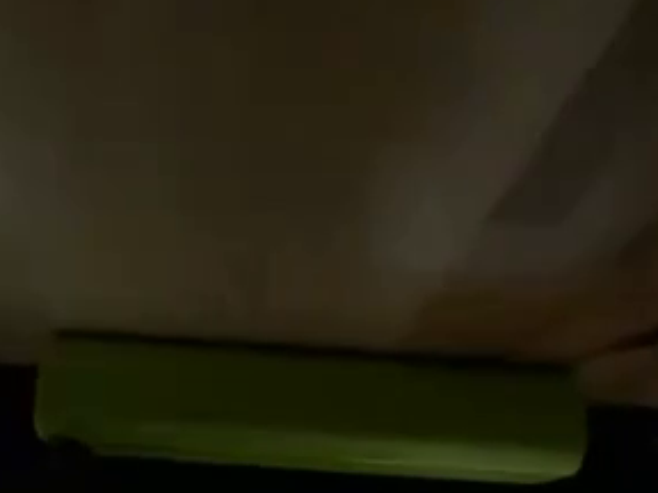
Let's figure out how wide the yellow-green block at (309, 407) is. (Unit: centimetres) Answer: 1.8 centimetres.
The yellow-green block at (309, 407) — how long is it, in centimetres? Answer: 7.9 centimetres.
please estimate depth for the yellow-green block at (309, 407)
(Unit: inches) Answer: 4.1 inches.
